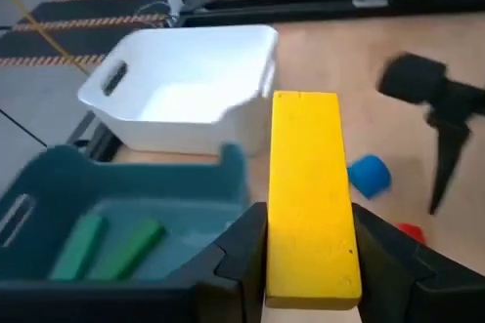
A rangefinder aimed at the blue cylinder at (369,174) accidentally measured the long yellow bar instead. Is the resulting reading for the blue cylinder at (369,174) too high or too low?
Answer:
too low
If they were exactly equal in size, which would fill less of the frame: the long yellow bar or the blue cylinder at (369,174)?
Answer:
the blue cylinder
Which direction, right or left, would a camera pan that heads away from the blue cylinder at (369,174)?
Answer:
left
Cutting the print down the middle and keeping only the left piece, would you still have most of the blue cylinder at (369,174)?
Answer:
no
